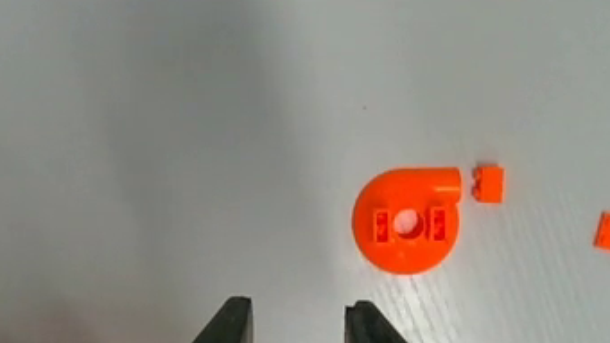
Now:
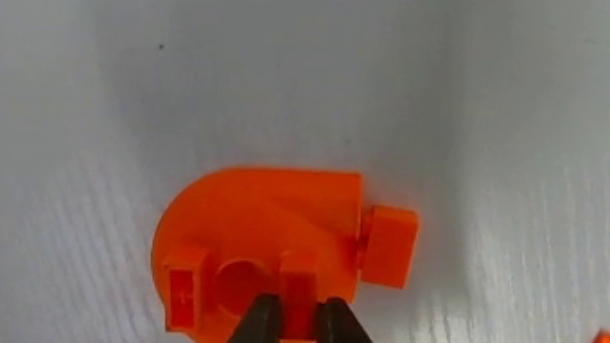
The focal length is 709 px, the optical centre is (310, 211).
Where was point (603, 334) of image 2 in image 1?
[604, 212]
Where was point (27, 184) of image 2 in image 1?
[303, 186]
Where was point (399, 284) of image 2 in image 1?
[499, 200]
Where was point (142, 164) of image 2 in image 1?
[361, 165]
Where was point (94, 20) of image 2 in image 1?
[332, 99]
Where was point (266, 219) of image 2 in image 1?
[430, 179]
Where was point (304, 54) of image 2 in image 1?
[433, 99]
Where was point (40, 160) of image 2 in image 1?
[309, 173]
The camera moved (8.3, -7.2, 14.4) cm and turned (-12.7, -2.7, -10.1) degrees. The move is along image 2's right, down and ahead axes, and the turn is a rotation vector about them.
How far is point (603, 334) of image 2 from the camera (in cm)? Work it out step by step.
Match in image 1: (604, 212)
Lens distortion: small
With the camera's turn undone = (604, 212) rotated by (12.7, 2.7, 10.1) degrees = (658, 109)
Parallax in y = 109 − 334 = -225 px
Pixels from centre = 109 − 211 = -102 px
Depth = (focal length × move down − pixels from centre × move ahead) / parallax = (709 × (-7.2) − (-102) × 14.4) / (-225) = (-5104.8 − (-1468.8)) / (-225) = -3636 / (-225) = 16.2 cm
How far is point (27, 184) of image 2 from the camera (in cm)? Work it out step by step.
Match in image 1: (303, 186)
Lens distortion: small
With the camera's turn undone = (303, 186) rotated by (12.7, 2.7, 10.1) degrees = (356, 28)
Parallax in x = 356 − 27 = 329 px
Pixels from centre = 356 − 310 = 46 px
Depth = (focal length × move right − pixels from centre × move ahead) / parallax = (709 × 8.3 − 46 × 14.4) / 329 = (5884.7 − 662.4) / 329 = 5222.3 / 329 = 15.9 cm
